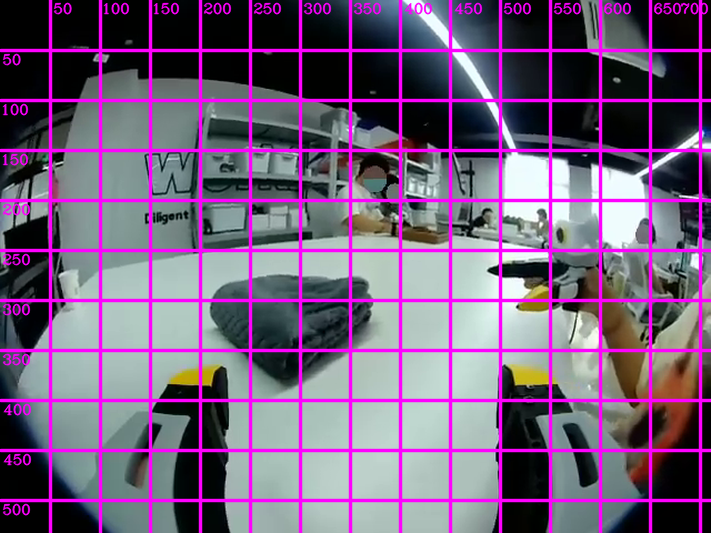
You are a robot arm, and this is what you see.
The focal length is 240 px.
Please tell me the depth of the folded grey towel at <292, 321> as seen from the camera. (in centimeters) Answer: approximately 24cm
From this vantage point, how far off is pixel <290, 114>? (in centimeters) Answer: approximately 262cm
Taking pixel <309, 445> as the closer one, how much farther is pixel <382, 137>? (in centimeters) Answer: approximately 397cm
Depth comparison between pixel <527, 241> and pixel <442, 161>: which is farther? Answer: pixel <442, 161>
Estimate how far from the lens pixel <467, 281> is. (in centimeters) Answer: approximately 60cm
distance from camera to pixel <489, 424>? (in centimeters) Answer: approximately 16cm
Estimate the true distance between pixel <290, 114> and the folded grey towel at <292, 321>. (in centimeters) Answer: approximately 330cm
